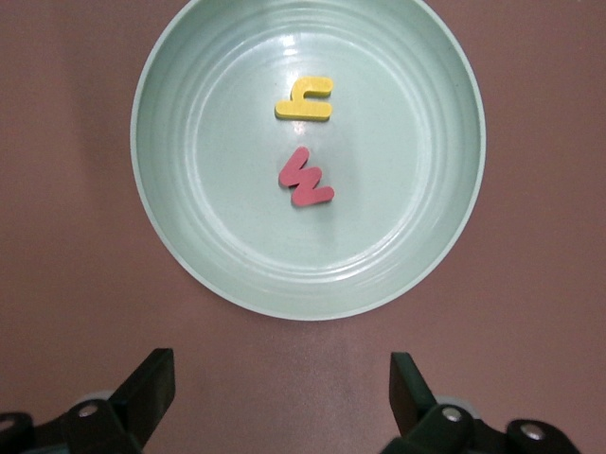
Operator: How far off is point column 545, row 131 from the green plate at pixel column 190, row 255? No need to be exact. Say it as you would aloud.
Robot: Two hundred forty-one millimetres.
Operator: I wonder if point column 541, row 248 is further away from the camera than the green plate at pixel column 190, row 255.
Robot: Yes.
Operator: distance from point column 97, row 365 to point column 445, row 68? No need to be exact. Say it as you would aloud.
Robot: Two hundred eighty-two millimetres.
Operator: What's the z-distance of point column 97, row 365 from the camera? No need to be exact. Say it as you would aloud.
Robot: Two hundred thirty-one millimetres.
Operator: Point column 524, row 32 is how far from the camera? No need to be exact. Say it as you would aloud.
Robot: Two hundred thirty-four millimetres.
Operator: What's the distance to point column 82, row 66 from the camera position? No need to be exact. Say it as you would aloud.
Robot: Two hundred thirteen millimetres.
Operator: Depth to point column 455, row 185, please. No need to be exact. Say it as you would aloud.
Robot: Two hundred twenty-two millimetres.
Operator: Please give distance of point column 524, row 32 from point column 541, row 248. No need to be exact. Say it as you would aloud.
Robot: One hundred forty-two millimetres.
